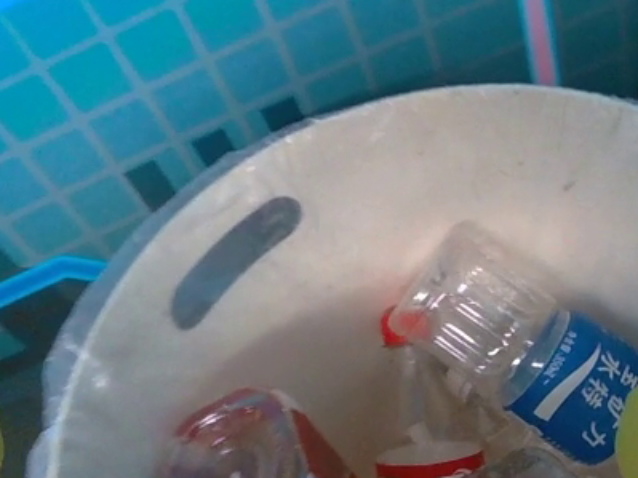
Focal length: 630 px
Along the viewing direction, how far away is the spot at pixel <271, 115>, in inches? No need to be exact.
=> 14 in
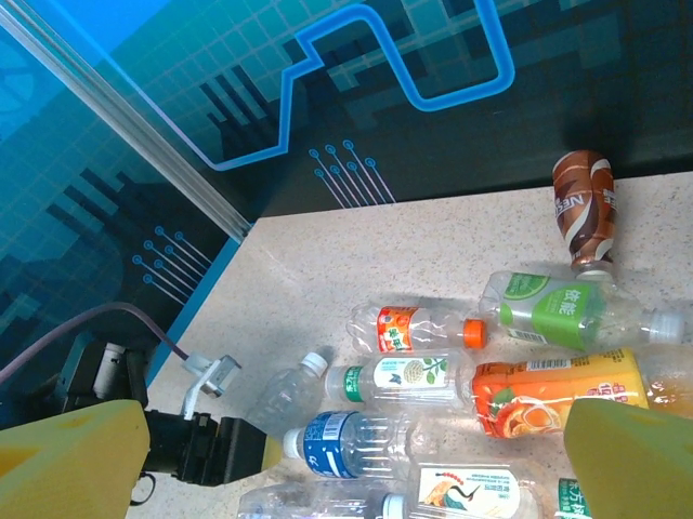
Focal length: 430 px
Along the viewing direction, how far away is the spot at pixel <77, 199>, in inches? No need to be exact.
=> 29 in
